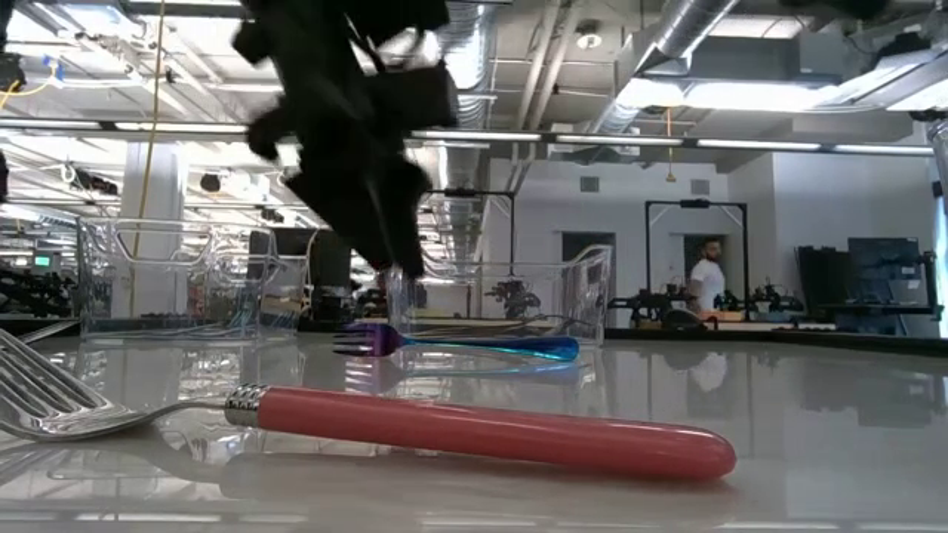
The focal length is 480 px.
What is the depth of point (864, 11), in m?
0.302
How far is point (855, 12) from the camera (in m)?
0.307
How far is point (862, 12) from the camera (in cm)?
30.4
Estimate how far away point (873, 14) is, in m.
0.300
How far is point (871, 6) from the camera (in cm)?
29.7
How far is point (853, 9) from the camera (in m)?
0.306
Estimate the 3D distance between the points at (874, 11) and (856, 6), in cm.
1.0
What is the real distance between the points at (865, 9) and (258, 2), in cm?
41.0
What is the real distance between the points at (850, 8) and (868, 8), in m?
0.010
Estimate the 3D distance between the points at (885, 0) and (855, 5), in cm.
1.7
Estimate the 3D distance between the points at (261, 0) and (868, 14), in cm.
41.0
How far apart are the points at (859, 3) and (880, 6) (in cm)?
1.3
